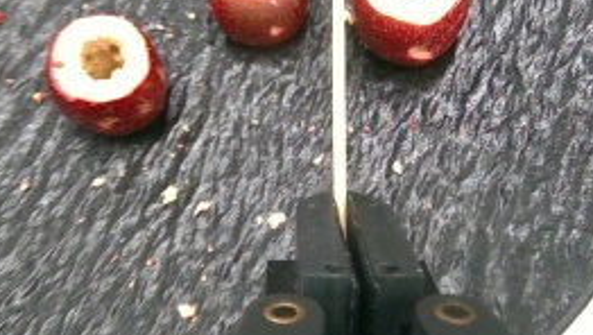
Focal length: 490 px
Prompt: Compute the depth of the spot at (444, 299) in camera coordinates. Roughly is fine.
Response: 3 inches

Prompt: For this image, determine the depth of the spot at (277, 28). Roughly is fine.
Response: 5 inches

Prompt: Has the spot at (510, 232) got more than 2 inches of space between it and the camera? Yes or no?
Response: yes

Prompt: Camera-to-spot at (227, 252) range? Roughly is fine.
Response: 5 inches

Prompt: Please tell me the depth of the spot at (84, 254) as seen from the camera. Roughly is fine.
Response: 5 inches

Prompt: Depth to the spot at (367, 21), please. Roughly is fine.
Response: 5 inches

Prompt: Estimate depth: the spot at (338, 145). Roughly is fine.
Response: 5 inches

